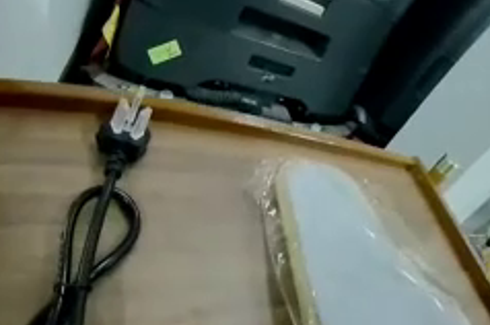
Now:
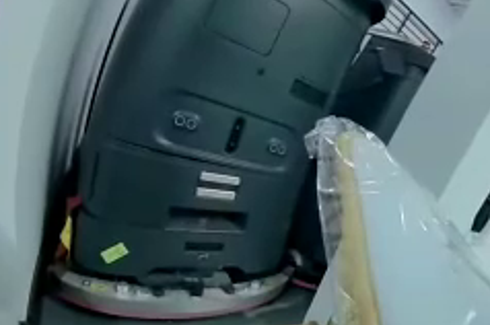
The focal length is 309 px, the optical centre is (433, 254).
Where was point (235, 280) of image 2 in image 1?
[295, 118]
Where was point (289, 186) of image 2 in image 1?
[383, 20]
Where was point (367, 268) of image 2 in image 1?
moved
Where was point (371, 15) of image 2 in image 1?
out of view
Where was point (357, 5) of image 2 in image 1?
out of view
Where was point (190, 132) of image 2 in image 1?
out of view
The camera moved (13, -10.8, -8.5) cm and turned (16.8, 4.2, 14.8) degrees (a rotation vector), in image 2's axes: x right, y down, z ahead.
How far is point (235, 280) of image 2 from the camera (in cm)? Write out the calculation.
In image 1: (295, 118)
Lens distortion: too large to triangulate
Estimated depth ≈ 84.1 cm
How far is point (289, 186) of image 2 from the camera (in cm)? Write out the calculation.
In image 1: (383, 20)
Lens distortion: too large to triangulate
Estimated depth ≈ 82.3 cm
